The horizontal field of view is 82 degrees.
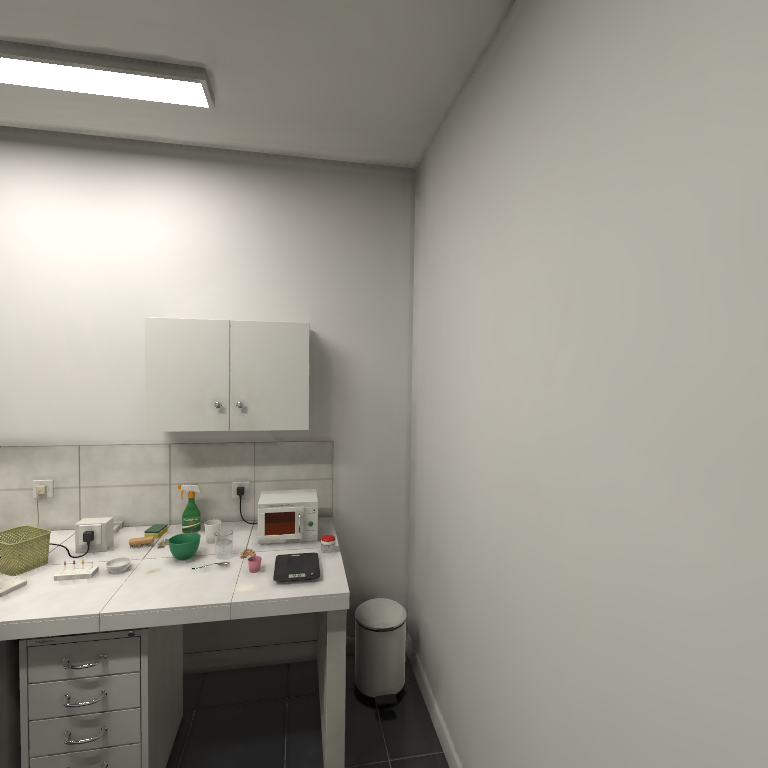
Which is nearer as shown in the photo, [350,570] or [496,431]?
[496,431]

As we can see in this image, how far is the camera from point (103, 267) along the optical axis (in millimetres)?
2060

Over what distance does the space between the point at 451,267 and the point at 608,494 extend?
1.144 meters

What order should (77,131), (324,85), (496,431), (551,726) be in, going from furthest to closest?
1. (77,131)
2. (324,85)
3. (496,431)
4. (551,726)

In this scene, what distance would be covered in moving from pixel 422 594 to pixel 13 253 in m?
2.472

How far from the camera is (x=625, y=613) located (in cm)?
81.6

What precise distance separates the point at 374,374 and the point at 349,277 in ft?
1.710

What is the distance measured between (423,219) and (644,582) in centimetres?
183.4

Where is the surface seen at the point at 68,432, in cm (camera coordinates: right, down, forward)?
(-148.1, 22.8, 206.1)

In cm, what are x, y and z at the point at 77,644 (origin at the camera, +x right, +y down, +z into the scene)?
(-100.1, 85.1, 143.4)

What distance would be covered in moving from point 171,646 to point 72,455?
98.9 centimetres

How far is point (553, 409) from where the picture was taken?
1.051m

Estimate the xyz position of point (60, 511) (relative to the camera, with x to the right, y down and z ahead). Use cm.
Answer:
(-151.8, 59.8, 206.1)

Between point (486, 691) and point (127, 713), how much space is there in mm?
1196

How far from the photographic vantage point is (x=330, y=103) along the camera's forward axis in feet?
5.766

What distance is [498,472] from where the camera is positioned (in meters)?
1.337

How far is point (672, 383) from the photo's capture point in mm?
717

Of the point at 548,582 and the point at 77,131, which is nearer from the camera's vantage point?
the point at 548,582

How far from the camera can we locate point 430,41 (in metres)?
1.415

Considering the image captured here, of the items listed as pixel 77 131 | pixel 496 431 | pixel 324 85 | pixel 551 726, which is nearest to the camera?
pixel 551 726

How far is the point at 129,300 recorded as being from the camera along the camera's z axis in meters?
2.087

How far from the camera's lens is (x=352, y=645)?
235.1 centimetres

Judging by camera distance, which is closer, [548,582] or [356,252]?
[548,582]
